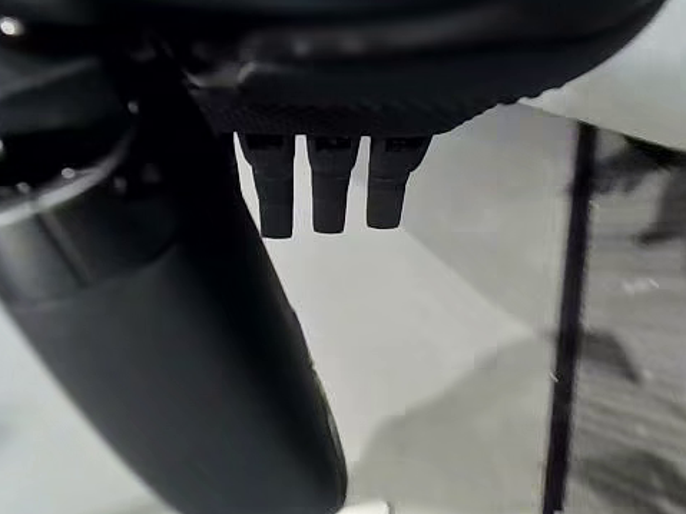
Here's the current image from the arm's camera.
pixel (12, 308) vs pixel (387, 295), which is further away pixel (387, 295)
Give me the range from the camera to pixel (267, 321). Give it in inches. 2.9
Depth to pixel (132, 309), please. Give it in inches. 2.3
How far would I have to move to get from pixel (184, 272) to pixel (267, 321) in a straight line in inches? 0.7
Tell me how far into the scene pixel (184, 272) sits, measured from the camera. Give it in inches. 2.4
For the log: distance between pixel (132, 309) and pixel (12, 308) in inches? 0.7
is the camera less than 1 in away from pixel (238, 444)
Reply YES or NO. NO.
